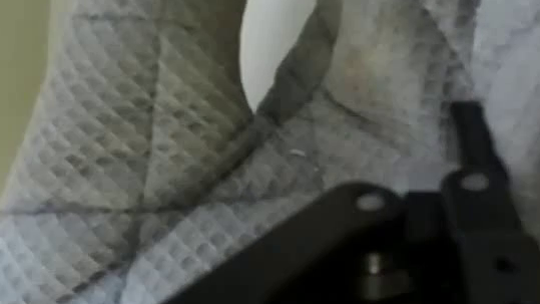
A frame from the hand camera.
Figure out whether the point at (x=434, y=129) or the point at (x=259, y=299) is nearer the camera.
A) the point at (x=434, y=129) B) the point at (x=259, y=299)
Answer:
B
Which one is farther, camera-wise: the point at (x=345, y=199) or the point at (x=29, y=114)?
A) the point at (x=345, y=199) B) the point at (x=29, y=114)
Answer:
B
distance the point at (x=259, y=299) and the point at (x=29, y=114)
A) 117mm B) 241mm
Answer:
B
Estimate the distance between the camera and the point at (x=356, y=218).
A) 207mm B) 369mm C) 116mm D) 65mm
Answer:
C
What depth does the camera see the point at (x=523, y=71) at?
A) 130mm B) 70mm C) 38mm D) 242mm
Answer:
A
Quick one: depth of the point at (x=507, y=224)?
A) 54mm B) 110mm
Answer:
B
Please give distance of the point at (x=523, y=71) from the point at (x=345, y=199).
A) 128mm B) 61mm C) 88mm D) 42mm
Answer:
D
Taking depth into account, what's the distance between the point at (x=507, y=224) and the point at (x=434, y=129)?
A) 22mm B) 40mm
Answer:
B
